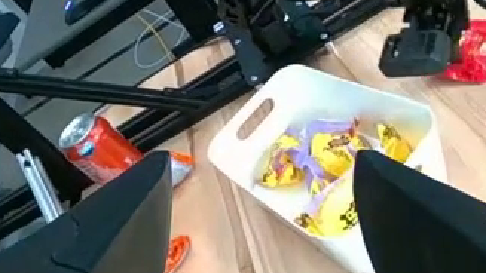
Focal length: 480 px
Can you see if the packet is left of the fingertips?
No.

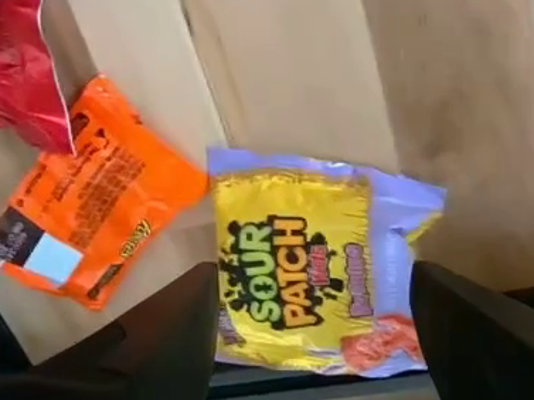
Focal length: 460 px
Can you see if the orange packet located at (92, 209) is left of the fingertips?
Yes.

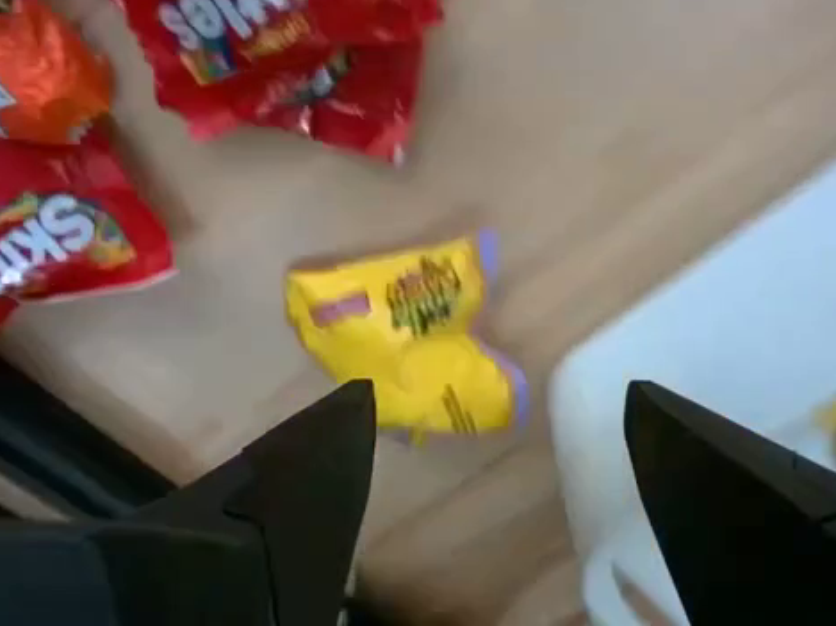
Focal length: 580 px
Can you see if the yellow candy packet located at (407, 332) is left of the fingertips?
Yes.

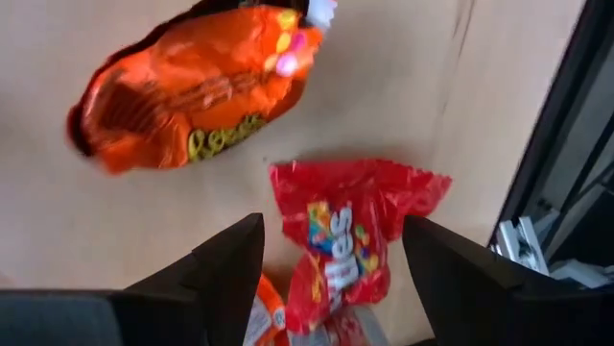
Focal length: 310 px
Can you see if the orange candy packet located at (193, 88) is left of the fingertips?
Yes.

